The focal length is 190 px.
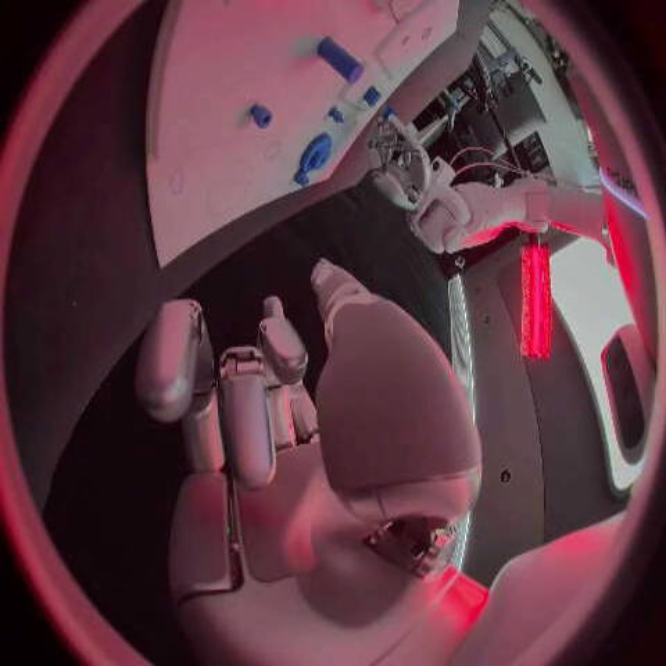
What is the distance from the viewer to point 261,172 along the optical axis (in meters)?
0.190

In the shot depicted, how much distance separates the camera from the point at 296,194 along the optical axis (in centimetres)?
35.2

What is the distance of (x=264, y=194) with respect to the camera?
23.8cm

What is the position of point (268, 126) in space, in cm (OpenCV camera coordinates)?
(-5.8, -16.0, 13.5)

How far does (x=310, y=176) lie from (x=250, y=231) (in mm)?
141

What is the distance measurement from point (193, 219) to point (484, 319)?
2608mm

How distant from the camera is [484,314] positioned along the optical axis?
1823mm

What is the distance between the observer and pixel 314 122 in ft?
0.597

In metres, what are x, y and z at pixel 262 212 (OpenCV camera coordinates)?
(-0.115, -0.171, 0.297)

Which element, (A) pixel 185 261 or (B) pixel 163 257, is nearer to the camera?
(B) pixel 163 257

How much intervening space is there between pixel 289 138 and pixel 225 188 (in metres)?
0.090

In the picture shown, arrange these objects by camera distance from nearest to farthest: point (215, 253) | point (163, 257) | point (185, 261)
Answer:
1. point (163, 257)
2. point (185, 261)
3. point (215, 253)

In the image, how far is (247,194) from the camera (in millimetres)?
204

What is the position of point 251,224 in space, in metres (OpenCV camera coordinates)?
(-0.134, -0.153, 0.294)

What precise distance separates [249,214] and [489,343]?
2332mm

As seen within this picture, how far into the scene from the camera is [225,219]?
7.95 inches

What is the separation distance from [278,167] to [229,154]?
96 mm

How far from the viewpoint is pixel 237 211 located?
212mm

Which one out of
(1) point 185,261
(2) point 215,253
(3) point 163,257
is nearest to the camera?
(3) point 163,257

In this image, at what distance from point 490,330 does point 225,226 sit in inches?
96.54

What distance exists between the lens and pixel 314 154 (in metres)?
0.235

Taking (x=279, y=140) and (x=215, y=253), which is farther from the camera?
(x=215, y=253)
